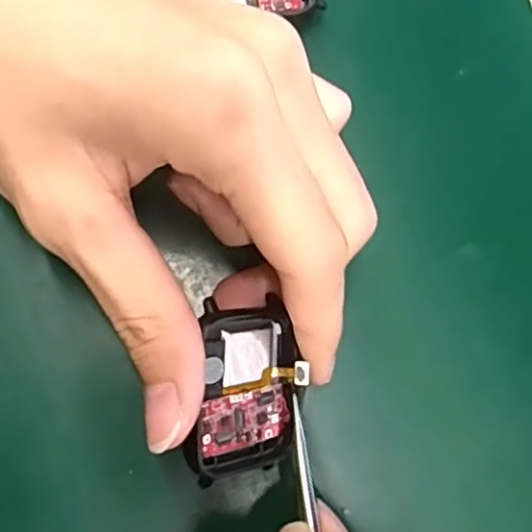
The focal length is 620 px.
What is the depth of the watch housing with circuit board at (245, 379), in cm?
16.9
